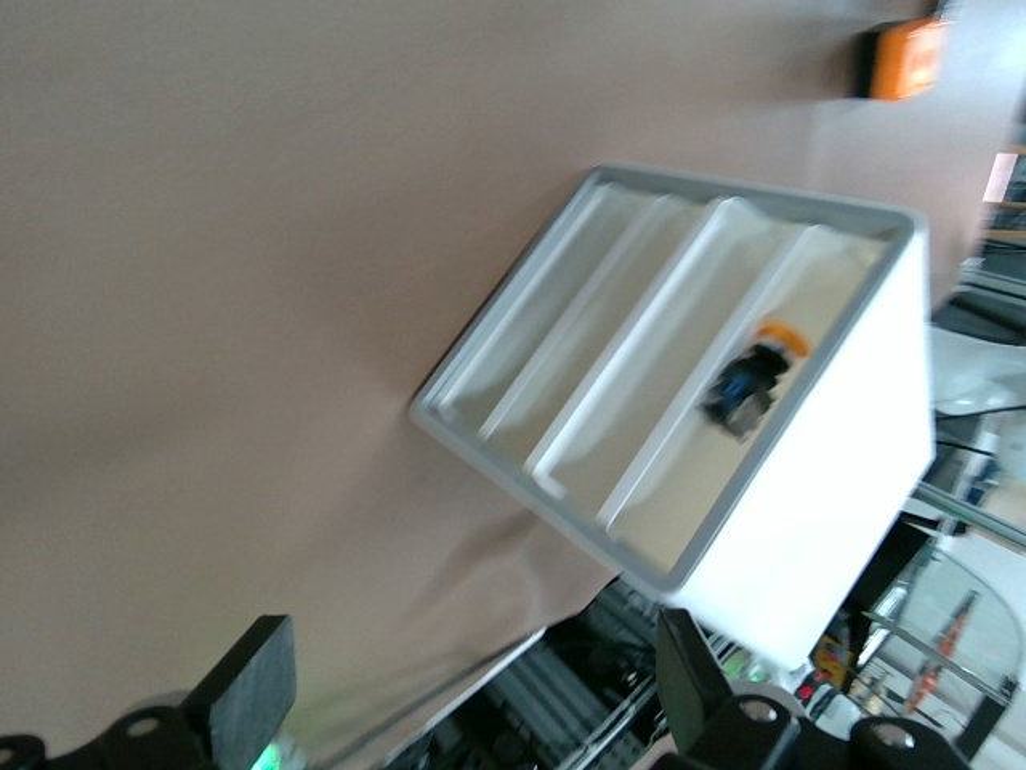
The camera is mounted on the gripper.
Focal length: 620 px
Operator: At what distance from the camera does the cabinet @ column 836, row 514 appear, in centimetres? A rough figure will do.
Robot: 46 cm from the camera.
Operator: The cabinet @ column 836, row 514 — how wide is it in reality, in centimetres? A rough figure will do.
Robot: Just about 28 cm.
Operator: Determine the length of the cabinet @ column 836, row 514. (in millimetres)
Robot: I'd guess 416 mm.
